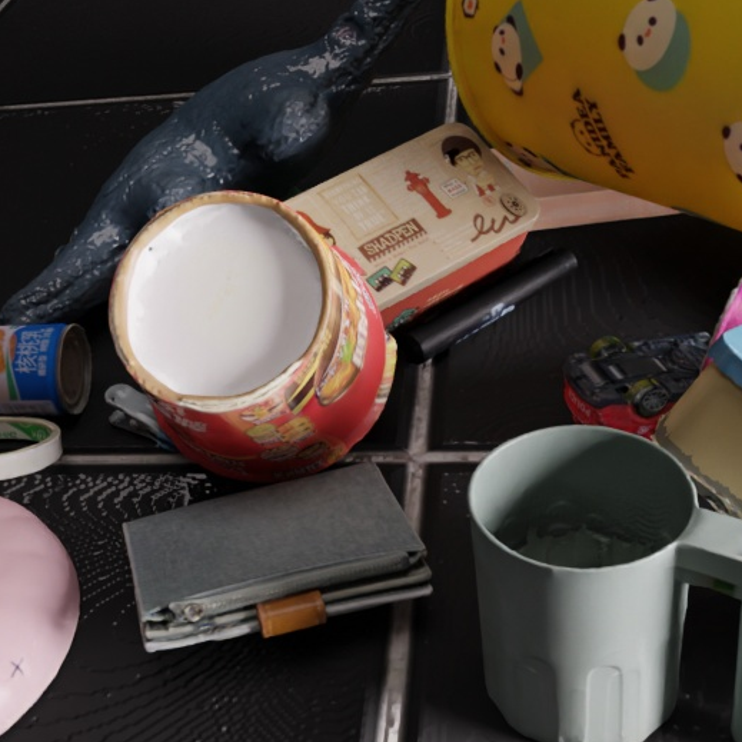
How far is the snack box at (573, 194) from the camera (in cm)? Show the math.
Edges: (490, 151), (678, 212)
Real size ≈ 13.3 cm
Size in pixels = √((678 - 490)² + (212 - 151)²) = 198 px
Focal length ≈ 1310 px
Distance = focal length × real size / size in pixels = 1310 × 13.3 / 198 = 88.0 cm
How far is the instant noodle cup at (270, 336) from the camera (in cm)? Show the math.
Edges: (251, 191), (251, 483)
Real size ≈ 14.5 cm
Size in pixels = 483 - 191 = 292 px
Distance = focal length × real size / size in pixels = 1310 × 14.5 / 292 = 65.1 cm
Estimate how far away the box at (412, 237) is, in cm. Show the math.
Edges: (288, 200), (537, 216)
Real size ≈ 14.9 cm
Size in pixels = √((537 - 288)² + (216 - 200)²) = 250 px
Distance = focal length × real size / size in pixels = 1310 × 14.9 / 250 = 78.1 cm
